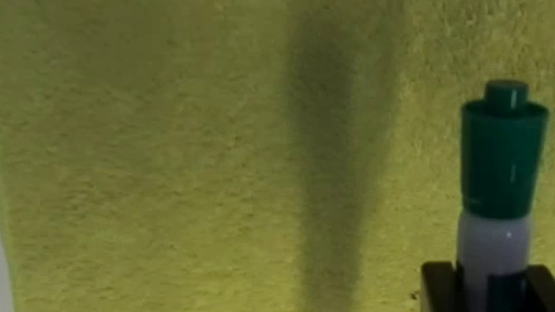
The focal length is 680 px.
What's the range from the camera to pixel column 391, row 141? 22.2 cm
Checking: how far is pixel column 73, row 218 from my camera right now? 23.9 cm
Camera distance of pixel column 408, row 126? 22.0 cm
depth of pixel column 394, row 303 24.1 cm
please estimate depth for pixel column 142, row 33 21.8 cm
40 cm: is pixel column 552, row 46 farther than that from the camera? no
How far is pixel column 408, row 126 located from pixel column 2, row 16? 12.7 cm
